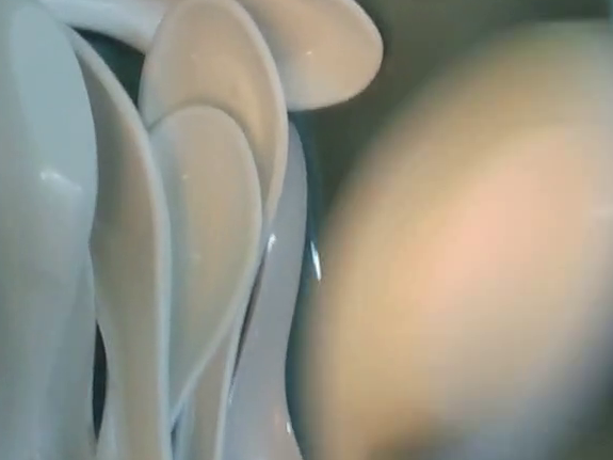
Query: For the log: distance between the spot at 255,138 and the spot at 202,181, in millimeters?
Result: Around 17 mm.
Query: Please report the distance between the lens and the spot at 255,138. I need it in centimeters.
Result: Around 20.6 cm.
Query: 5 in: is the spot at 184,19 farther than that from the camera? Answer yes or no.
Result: Yes.
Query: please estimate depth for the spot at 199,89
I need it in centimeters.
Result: Around 20.4 cm.
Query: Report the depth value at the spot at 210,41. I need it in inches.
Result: Around 8.1 in.
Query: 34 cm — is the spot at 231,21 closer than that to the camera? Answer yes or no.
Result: Yes.
